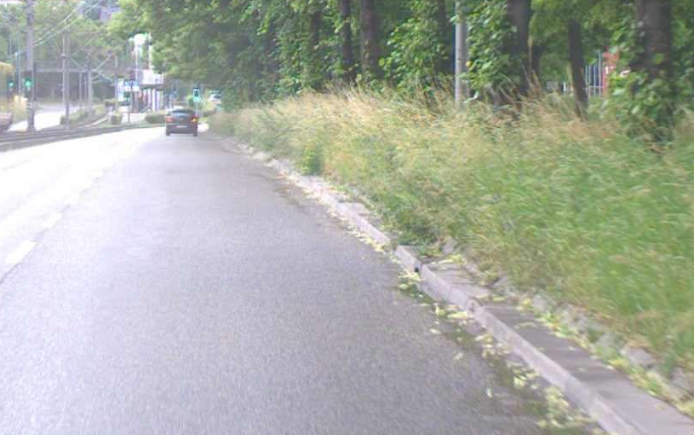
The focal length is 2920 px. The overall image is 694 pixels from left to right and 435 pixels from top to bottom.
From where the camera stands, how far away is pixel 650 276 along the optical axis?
600 inches

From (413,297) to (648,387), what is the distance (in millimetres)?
6810

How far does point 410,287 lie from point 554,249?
3199mm

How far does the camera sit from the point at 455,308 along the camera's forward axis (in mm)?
19621

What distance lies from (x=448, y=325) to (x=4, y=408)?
213 inches

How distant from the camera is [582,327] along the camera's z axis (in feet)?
54.9

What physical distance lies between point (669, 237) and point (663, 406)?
2542 millimetres

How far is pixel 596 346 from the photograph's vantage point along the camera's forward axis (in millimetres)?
15652

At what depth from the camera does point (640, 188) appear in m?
16.9

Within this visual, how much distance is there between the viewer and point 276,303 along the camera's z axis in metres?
19.8

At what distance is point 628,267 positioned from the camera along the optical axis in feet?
50.5

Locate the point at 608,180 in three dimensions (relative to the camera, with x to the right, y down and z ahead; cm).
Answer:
(160, -23, 1796)

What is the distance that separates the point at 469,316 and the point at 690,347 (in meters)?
5.52

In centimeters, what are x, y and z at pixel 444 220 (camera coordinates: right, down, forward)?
(79, 3, 2361)

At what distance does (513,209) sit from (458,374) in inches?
186

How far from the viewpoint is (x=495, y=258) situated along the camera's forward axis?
20191mm

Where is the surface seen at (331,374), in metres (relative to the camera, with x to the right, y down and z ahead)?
(-0.08, 0.81, 15.11)

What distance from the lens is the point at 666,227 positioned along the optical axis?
52.0 ft
